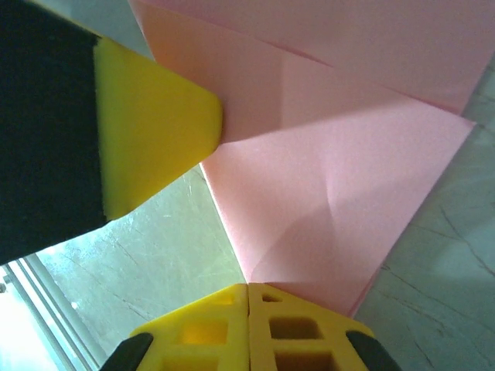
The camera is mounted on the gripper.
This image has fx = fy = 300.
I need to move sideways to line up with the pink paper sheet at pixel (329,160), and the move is 2cm to the right.
